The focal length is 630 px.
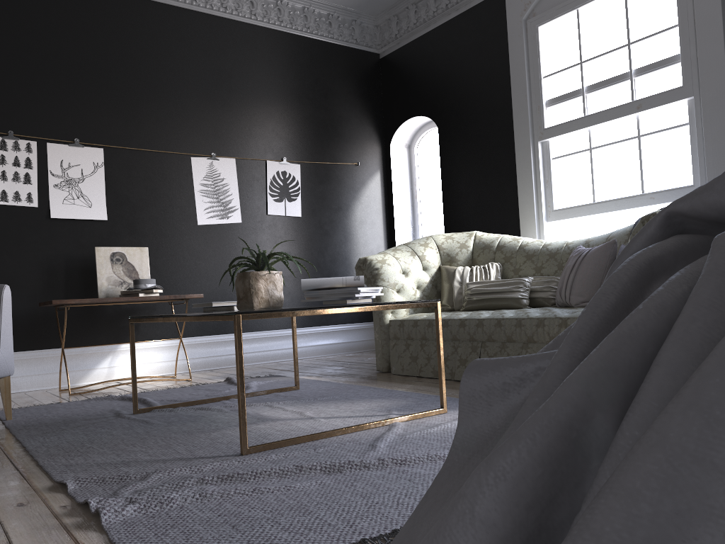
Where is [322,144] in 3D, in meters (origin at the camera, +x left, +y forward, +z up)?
(0.44, 6.98, 1.55)

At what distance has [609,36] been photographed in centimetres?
502

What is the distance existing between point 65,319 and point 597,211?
4281 mm

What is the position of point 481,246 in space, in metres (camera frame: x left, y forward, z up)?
(-1.01, 5.33, 0.33)

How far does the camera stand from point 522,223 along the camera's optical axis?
18.7 feet

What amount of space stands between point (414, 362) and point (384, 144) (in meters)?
3.63

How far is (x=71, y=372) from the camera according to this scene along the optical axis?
5307 mm

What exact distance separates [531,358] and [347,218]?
21.4 ft

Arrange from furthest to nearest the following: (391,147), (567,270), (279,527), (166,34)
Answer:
(391,147)
(166,34)
(567,270)
(279,527)

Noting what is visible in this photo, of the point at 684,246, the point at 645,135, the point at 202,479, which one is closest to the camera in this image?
the point at 684,246

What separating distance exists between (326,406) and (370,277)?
1.77 m

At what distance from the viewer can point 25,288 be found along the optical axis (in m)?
5.16

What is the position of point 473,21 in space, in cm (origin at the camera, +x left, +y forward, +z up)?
(-111, 631, 264)

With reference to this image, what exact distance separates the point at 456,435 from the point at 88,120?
5664 millimetres

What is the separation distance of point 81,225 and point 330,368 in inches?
98.3

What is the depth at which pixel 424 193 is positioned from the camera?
24.5 feet

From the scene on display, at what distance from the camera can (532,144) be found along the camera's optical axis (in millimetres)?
5631

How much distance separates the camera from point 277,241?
6.57 meters

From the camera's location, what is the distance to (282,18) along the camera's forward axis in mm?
6693

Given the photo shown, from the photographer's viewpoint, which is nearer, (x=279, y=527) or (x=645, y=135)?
(x=279, y=527)

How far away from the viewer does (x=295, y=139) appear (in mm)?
6773

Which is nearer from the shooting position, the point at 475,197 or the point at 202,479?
the point at 202,479

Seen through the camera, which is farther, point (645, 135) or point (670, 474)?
point (645, 135)
